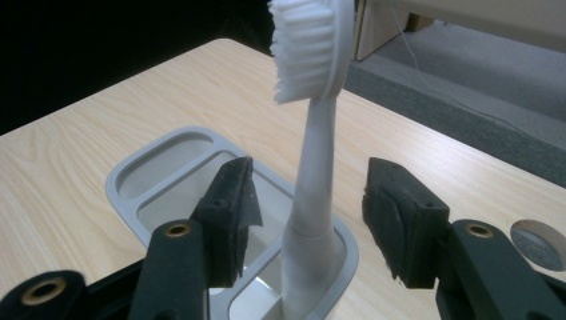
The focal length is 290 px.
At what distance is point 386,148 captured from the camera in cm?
34.3

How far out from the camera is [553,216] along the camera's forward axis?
279 mm

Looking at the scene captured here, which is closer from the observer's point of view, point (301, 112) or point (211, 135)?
point (211, 135)

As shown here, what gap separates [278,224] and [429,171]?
203mm

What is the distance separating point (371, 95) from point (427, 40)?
0.789m

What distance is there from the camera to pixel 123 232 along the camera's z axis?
275mm

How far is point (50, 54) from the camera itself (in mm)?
731

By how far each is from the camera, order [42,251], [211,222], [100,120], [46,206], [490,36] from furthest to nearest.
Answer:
[490,36], [100,120], [46,206], [42,251], [211,222]

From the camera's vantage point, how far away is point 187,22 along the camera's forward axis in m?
1.048

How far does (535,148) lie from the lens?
1.285 m

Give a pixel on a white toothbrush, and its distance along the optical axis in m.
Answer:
(311, 140), 0.080 m

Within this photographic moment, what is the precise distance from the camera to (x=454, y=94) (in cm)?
155.4

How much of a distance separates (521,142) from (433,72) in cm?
60.9

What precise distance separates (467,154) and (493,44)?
2.104 meters

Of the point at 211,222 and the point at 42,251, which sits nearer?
the point at 211,222

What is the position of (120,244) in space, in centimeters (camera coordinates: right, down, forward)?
(-14.9, 7.9, 26.7)

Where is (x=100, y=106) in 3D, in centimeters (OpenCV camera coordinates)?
(-25.7, -7.6, 40.8)

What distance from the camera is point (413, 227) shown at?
72mm
